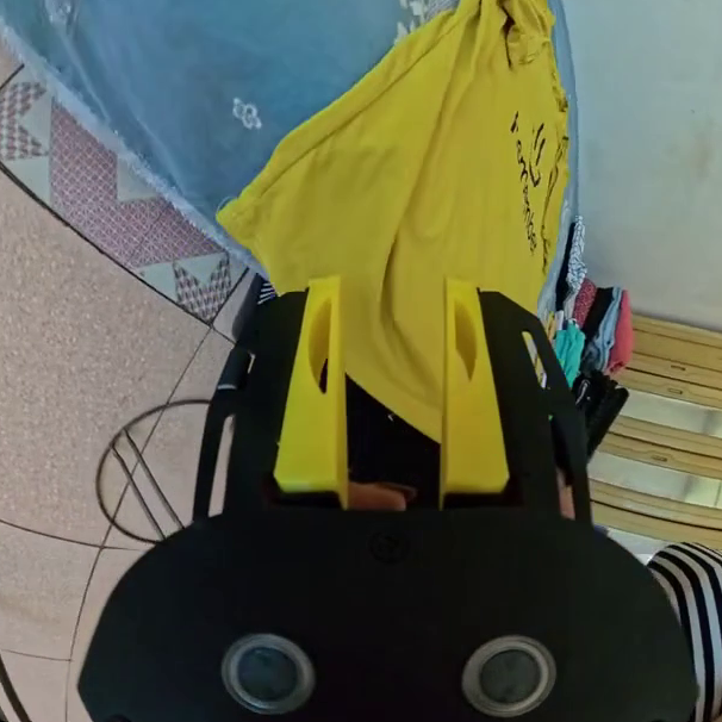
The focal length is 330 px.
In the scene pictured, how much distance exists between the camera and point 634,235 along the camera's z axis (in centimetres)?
135.9

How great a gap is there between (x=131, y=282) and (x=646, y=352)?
2.779 m

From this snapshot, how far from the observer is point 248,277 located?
922 millimetres

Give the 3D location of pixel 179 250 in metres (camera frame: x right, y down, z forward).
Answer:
(-0.463, -0.256, 0.743)

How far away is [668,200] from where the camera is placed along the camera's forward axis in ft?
3.386

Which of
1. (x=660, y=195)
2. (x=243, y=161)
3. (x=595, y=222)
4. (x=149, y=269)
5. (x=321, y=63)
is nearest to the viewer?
(x=321, y=63)

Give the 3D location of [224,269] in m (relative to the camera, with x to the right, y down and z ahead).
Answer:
(-0.382, -0.239, 0.862)

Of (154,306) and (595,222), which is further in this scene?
(595,222)

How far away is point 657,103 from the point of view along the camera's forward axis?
676 mm

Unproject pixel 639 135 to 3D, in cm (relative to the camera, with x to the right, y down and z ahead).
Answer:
(115.6, -87.6, 85.1)

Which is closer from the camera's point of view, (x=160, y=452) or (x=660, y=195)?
(x=160, y=452)

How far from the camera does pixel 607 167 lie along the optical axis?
43.18 inches

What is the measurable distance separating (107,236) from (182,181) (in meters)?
0.435

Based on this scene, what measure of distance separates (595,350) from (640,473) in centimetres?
102.3

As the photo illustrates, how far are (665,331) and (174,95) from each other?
278.8 centimetres

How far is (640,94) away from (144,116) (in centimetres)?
154.0

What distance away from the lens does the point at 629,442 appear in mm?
1790

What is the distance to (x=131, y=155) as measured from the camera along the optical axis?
0.318m

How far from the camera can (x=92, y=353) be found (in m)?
0.671

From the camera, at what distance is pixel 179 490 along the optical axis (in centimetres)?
100.0

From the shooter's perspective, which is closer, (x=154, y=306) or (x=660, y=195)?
(x=154, y=306)

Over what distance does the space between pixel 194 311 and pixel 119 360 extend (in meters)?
0.240

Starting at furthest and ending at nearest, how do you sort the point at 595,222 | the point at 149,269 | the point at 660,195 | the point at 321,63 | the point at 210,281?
the point at 595,222, the point at 660,195, the point at 210,281, the point at 149,269, the point at 321,63
